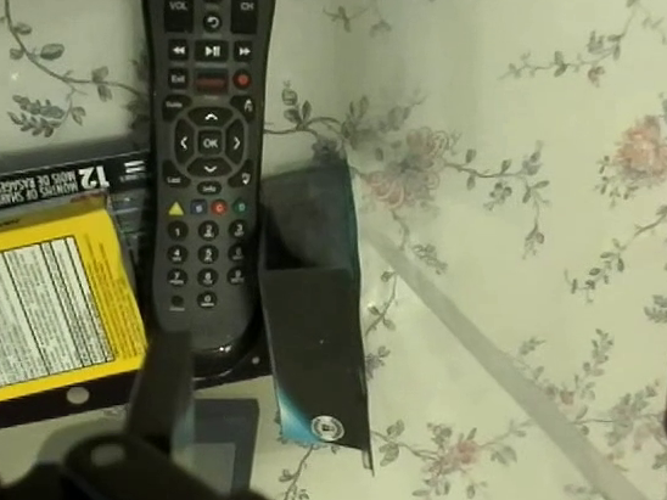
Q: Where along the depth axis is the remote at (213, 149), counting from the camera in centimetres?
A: Approximately 36.2 centimeters
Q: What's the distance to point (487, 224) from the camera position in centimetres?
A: Approximately 45.1 centimeters
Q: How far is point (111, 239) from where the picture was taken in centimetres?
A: Approximately 36.5 centimeters
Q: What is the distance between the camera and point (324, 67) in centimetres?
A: Approximately 39.3 centimeters
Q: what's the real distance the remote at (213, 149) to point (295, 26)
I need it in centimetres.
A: Approximately 6.6 centimeters
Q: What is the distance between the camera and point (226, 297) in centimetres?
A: Approximately 38.9 centimeters
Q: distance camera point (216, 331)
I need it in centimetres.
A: Approximately 39.4 centimeters
